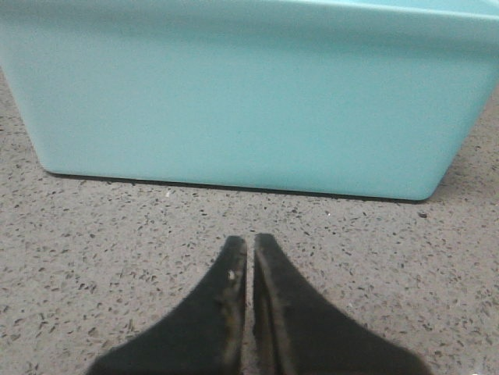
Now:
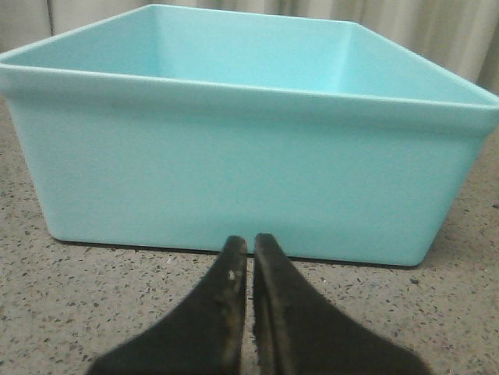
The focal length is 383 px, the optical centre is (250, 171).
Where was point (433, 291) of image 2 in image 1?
[441, 225]
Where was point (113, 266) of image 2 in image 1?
[109, 200]
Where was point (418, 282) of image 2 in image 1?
[426, 216]
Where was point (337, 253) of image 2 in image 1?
[343, 187]
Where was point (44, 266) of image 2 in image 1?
[38, 199]
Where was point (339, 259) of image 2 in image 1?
[345, 194]
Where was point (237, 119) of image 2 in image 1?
[238, 34]
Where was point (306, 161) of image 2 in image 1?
[314, 84]
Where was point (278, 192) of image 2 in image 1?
[283, 120]
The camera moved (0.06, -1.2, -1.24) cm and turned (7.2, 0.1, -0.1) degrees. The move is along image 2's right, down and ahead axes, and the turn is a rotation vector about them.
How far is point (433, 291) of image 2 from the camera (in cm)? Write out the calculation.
Same point in image 1: (441, 225)
Lens distortion: small
Without the rotation = (441, 225) rotated by (-7.2, -0.1, 0.1) degrees = (445, 276)
Parallax in y = 276 − 291 = -15 px
Pixels from centre = 276 − 171 = 105 px
Depth = (focal length × move down − pixels from centre × move ahead) ÷ parallax = (383 × (-1.2) − 105 × (-1.24)) ÷ (-15) = (-459.6 − (-130.2)) ÷ (-15) = -329.4 ÷ (-15) = 22.0 cm
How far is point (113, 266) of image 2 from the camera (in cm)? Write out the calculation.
Same point in image 1: (109, 200)
Lens distortion: small
Without the rotation = (109, 200) rotated by (-7.2, -0.1, 0.1) degrees = (106, 249)
Parallax in y = 249 − 266 = -17 px
Pixels from centre = 249 − 171 = 78 px
Depth = (focal length × move down − pixels from centre × move ahead) ÷ parallax = (383 × (-1.2) − 78 × (-1.24)) ÷ (-17) = (-459.6 − (-96.72)) ÷ (-17) = -362.88 ÷ (-17) = 21.3 cm
